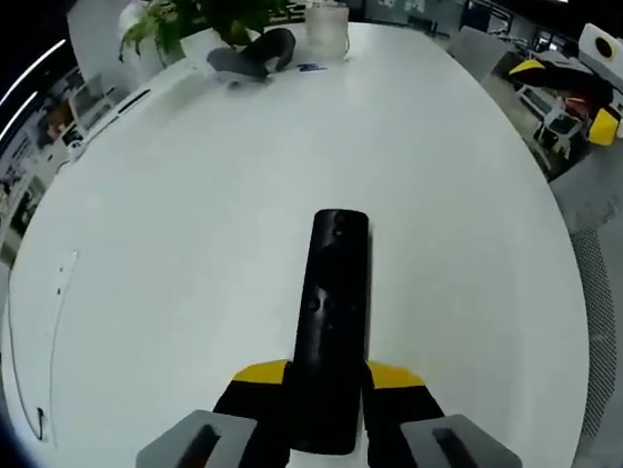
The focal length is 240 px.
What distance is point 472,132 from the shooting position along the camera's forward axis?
235 millimetres

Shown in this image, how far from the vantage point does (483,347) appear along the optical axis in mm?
111

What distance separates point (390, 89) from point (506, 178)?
217 mm

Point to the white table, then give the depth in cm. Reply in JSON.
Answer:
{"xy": [187, 216], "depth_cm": 19.0}

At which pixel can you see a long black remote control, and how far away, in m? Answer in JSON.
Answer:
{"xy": [331, 315], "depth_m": 0.112}

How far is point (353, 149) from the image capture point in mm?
216

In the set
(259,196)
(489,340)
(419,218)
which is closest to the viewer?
(489,340)

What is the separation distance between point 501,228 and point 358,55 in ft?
1.610

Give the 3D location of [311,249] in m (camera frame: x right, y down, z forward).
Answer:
(0.000, 0.009, 0.137)

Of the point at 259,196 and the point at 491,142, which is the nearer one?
the point at 259,196

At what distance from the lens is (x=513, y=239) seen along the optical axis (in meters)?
0.150

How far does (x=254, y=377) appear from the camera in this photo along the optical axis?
8.6cm

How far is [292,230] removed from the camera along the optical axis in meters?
0.171

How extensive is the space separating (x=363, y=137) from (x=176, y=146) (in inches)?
9.36

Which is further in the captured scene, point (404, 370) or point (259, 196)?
point (259, 196)

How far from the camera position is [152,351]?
0.128 m

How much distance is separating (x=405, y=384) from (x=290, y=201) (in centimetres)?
15.1

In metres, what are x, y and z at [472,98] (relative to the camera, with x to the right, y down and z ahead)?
(0.286, -0.257, 0.302)

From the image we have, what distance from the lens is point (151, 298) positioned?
0.494 ft
